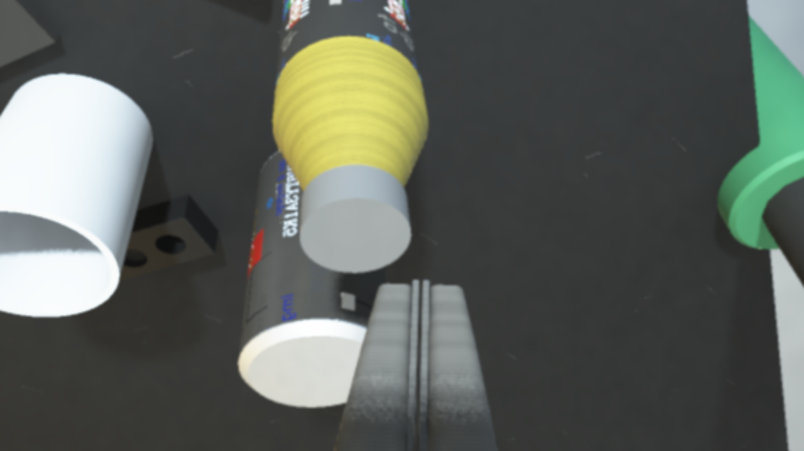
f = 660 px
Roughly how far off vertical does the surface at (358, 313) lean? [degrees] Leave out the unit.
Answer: 0
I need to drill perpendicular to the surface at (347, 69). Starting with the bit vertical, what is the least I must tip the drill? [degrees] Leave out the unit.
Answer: 72
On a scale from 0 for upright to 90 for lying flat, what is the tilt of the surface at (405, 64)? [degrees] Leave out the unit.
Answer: 0
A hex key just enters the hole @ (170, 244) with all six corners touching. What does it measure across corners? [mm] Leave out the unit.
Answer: 16
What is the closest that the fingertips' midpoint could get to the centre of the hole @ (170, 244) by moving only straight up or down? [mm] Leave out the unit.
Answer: 216
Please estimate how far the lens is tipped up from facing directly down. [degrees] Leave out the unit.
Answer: 47
